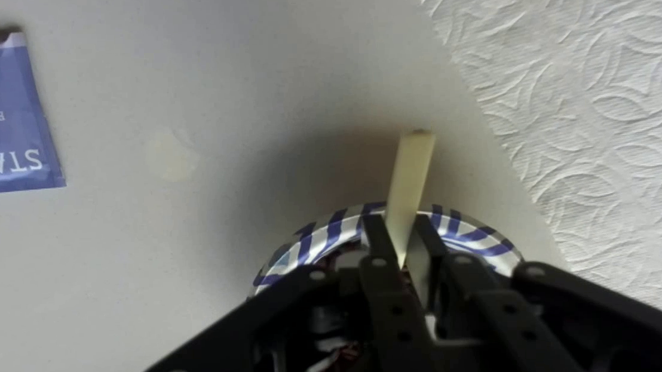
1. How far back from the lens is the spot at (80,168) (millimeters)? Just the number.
228
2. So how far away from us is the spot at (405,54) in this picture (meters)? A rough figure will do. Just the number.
0.21
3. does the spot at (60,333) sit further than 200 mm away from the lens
Yes
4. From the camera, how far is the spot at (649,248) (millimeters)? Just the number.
227
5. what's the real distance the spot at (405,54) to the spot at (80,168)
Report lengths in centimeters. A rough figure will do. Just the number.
18
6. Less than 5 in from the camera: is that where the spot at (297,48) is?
No
